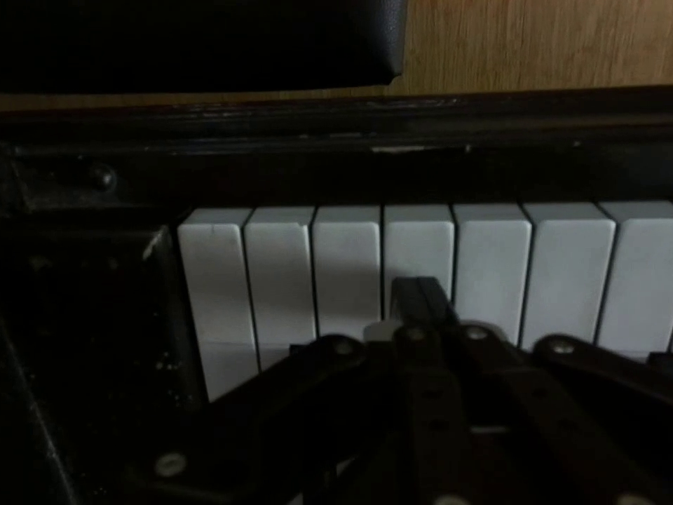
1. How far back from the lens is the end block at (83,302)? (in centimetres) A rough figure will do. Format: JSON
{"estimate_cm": 18}
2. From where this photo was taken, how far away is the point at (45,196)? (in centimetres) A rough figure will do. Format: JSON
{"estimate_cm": 19}
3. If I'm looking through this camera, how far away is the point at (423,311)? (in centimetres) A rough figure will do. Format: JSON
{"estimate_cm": 14}
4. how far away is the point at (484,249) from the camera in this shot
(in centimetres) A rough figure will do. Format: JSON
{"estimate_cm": 17}
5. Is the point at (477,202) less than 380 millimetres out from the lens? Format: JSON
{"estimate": true}
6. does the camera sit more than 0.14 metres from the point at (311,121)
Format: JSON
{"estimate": true}
